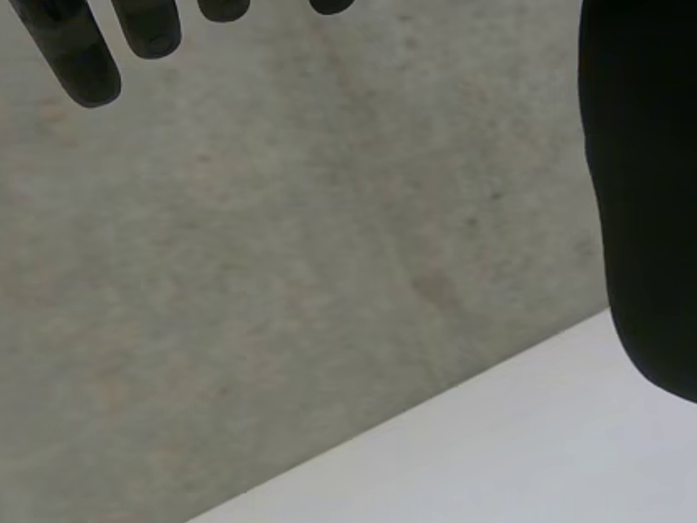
larger camera distance the spot at pixel (x=500, y=0) or the spot at pixel (x=81, y=287)	The spot at pixel (x=500, y=0)
depth to the spot at pixel (x=211, y=520)	61 cm
the spot at pixel (x=563, y=368) observed depth	62 cm
the spot at pixel (x=65, y=364) depth from viewpoint	61 cm
lens-to-spot at pixel (x=641, y=515) distance	38 cm
the spot at pixel (x=379, y=88) distance from lens	68 cm
point-to-point distance the spot at pixel (x=563, y=368)–the spot at pixel (x=500, y=0)	40 cm
